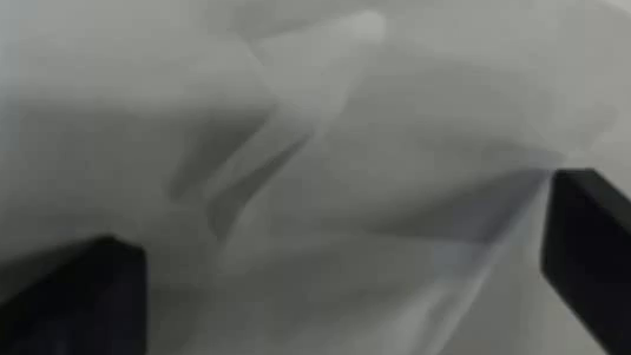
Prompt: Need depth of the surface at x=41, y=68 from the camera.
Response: I'd say 5 in.

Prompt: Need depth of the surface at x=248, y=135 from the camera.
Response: I'd say 6 in.

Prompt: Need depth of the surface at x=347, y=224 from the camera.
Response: I'd say 6 in.

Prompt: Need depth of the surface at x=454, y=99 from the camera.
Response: I'd say 6 in.

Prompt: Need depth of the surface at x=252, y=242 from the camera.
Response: I'd say 6 in.

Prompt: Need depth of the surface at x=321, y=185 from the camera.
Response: I'd say 6 in.

